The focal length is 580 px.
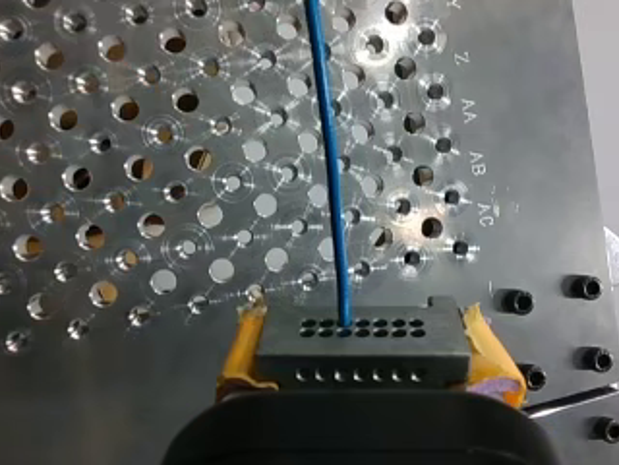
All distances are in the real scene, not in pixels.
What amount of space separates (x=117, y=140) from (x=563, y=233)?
171 millimetres

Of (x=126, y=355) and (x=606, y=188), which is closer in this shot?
(x=126, y=355)

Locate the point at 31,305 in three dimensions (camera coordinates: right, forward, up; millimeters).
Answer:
(-93, 203, -24)

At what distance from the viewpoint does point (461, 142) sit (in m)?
0.220

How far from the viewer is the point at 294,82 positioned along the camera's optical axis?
0.696 feet

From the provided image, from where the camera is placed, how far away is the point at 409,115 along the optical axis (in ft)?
0.717

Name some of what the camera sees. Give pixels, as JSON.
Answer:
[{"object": "dark connector", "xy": [364, 349]}]

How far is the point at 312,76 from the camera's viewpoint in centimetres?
21.1

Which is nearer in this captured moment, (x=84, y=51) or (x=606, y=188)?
(x=84, y=51)

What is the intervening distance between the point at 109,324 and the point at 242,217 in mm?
58

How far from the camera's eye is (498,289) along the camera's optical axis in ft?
0.736

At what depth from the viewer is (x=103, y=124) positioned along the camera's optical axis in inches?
8.02

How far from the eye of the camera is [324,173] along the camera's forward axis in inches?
8.41

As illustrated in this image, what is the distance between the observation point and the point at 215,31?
0.207 metres

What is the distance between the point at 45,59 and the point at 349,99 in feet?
0.335

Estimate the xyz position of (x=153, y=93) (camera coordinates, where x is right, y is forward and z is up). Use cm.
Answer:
(-5.3, 20.5, 4.7)

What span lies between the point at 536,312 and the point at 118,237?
6.31 inches
